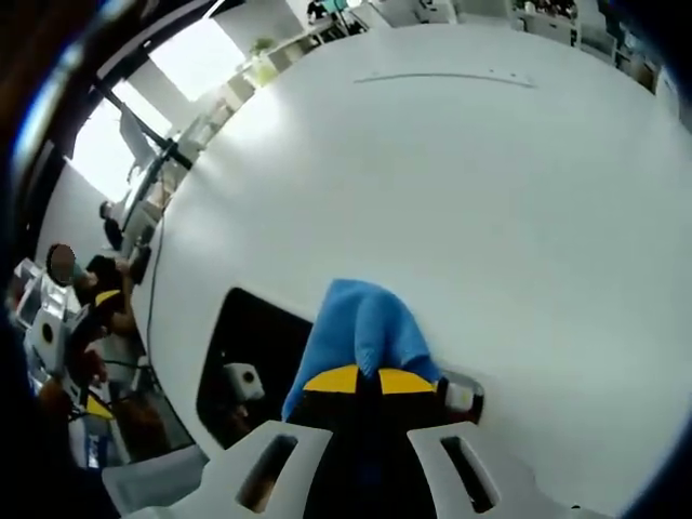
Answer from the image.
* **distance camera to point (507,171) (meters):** 0.148
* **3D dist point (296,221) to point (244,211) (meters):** 0.095
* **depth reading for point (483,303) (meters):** 0.124
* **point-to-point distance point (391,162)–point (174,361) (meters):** 0.354
